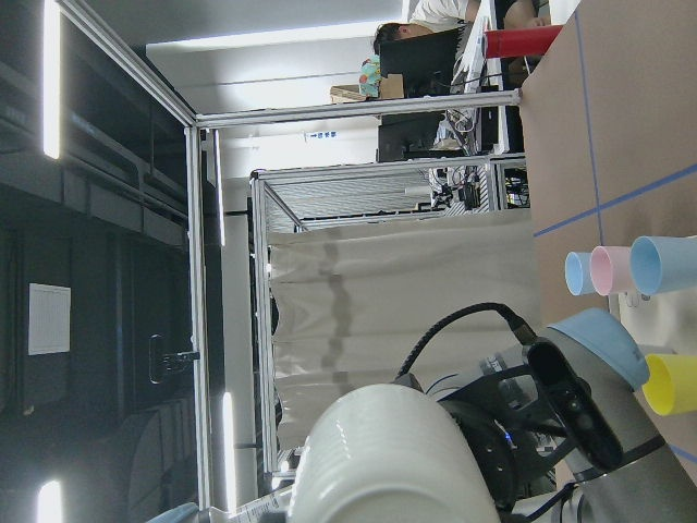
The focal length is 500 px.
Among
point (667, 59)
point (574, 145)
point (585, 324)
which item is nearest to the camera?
point (585, 324)

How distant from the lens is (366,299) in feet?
6.411

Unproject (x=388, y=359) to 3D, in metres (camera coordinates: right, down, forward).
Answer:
(0.148, 0.381, 1.934)

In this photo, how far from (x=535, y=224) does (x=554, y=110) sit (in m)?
0.311

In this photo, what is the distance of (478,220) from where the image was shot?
1934 mm

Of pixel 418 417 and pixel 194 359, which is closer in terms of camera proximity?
pixel 418 417

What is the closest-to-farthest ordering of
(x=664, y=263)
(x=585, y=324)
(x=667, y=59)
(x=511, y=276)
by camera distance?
(x=585, y=324)
(x=664, y=263)
(x=667, y=59)
(x=511, y=276)

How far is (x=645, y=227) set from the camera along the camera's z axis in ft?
2.614

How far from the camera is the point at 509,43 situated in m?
1.224

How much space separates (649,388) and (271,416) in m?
1.529

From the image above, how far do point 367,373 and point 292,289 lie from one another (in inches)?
17.23

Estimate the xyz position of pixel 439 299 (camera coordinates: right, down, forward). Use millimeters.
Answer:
(343, 150, 1929)

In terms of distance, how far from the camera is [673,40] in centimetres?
68.6

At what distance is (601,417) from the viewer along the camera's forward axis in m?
0.318

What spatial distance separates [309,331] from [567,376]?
66.30 inches

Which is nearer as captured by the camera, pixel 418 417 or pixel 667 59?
pixel 418 417

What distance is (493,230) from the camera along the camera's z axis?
1925 mm

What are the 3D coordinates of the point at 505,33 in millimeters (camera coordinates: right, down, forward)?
(381, -553, 1227)

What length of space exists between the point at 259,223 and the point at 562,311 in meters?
1.231

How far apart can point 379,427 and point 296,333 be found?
175.0 cm

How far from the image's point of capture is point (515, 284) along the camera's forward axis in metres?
1.916

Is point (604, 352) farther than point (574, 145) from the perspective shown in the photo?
No

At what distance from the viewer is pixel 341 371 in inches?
76.63
